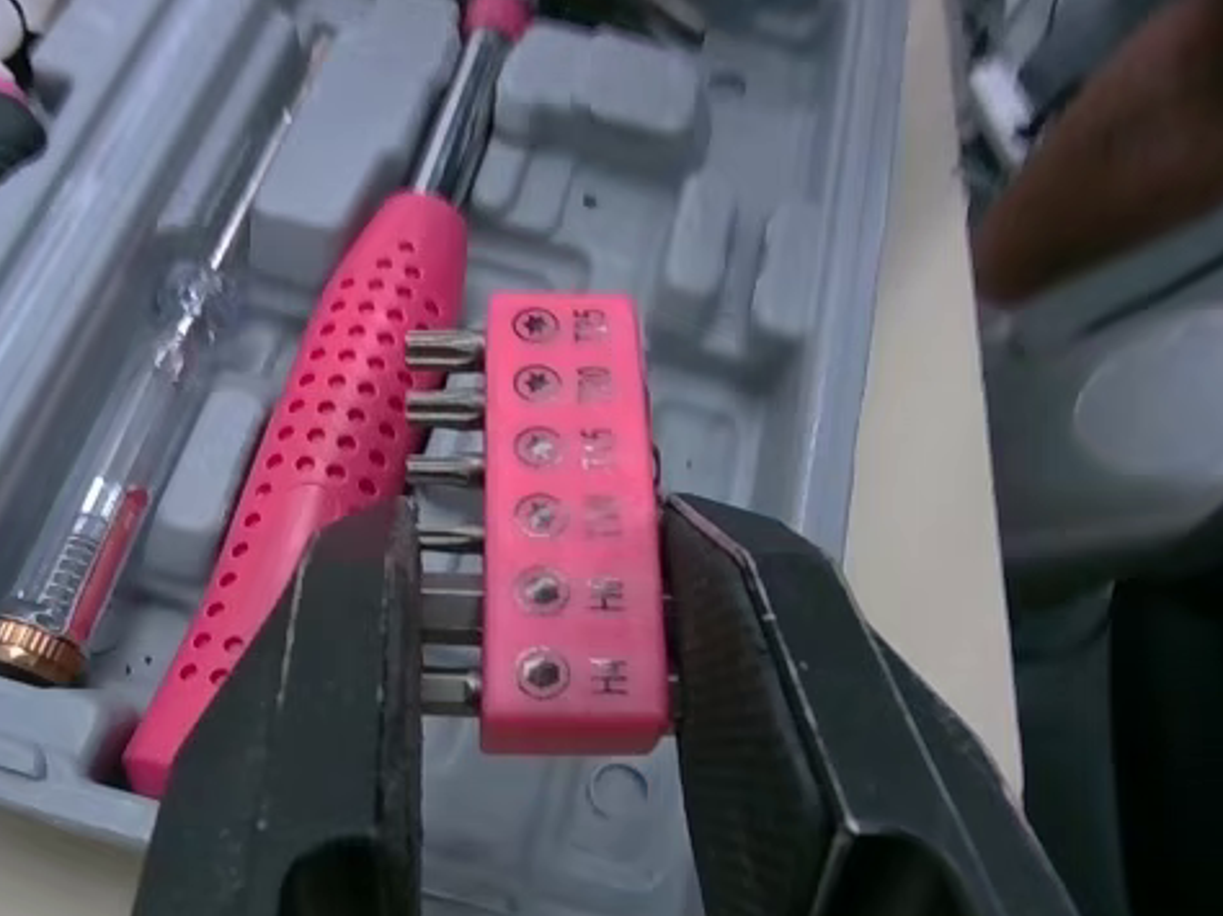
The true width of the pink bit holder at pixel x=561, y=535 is 1.6 cm.
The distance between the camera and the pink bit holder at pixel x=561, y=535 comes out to 9.5 cm.
